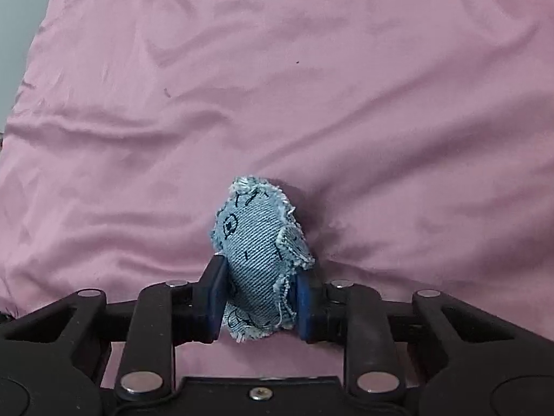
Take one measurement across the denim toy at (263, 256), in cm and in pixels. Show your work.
Real span ≈ 5.6 cm
Endpoints: (253, 177), (274, 332)
Span in pixels = √((274 − 253)² + (332 − 177)²) = 156 px
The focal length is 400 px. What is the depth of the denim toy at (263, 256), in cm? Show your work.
Distance from the camera = focal length × real span ÷ span in pixels = 400 × 5.6 ÷ 156 = 14.4 cm
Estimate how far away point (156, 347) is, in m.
0.067
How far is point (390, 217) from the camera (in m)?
0.143
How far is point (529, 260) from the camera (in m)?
0.109
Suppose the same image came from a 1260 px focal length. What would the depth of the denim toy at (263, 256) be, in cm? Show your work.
Distance from the camera = focal length × real span ÷ span in pixels = 1260 × 5.6 ÷ 156 = 45.2 cm
